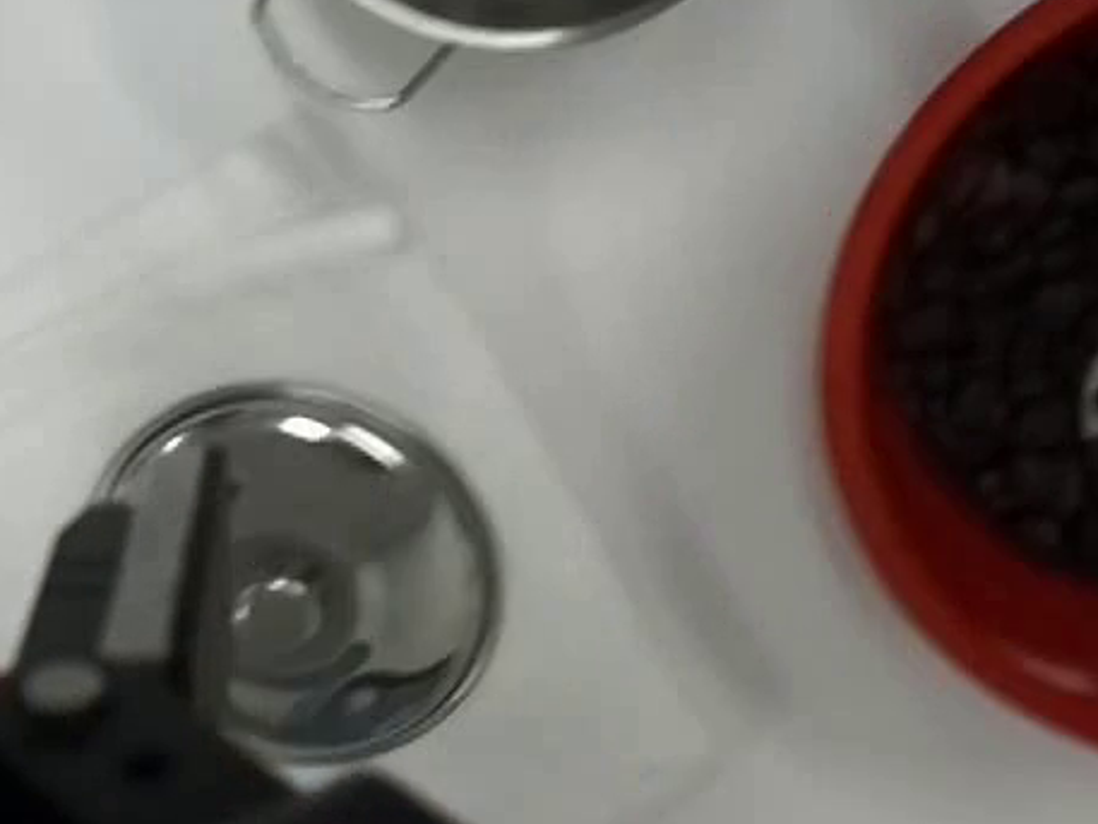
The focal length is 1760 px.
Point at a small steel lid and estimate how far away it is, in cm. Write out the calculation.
Location: (363, 548)
Endpoints: (231, 387), (417, 734)
Apparent size = sqrt((417 - 231)^2 + (734 - 387)^2) = 394 px
True size: about 8.8 cm
Distance from the camera = focal length * true size / apparent size = 1760 * 8.8 / 394 = 39.3 cm
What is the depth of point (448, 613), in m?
0.383
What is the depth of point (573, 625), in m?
0.381
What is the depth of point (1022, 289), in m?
0.339
